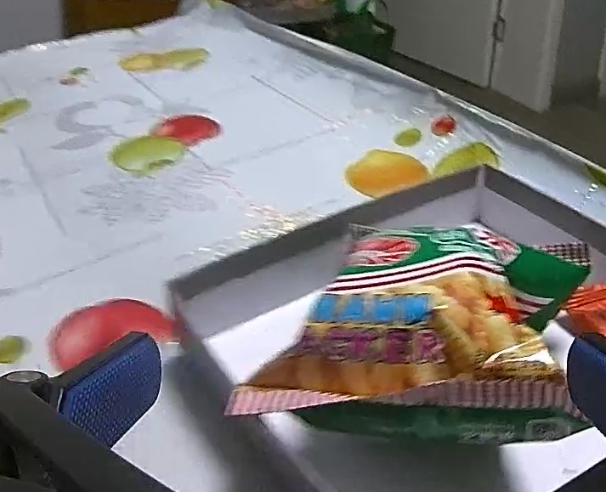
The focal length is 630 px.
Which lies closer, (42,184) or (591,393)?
(591,393)

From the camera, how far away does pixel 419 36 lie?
2.77 m

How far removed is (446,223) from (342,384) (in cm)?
17.0

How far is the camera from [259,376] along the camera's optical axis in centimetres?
21.1

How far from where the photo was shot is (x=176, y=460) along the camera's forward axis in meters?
0.24

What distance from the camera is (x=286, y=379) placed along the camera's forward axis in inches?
8.15

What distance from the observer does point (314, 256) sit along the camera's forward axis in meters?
0.30

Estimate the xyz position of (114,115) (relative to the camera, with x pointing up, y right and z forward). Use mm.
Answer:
(104, -156, 498)

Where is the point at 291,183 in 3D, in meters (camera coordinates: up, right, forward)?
(0.040, -0.007, 0.406)

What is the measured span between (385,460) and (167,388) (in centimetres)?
9.9

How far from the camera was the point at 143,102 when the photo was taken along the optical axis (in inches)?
20.42

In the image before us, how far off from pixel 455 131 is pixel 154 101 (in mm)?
254

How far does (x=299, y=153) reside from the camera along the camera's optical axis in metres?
0.44

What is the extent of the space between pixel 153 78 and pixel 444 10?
7.718ft

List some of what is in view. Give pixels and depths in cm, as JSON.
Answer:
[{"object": "green cracker packet", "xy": [421, 326], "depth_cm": 19.3}, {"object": "shallow white box", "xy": [523, 199], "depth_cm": 33.0}]

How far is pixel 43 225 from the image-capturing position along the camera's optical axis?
1.213ft

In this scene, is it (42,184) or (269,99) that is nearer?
(42,184)

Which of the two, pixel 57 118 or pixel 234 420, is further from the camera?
pixel 57 118
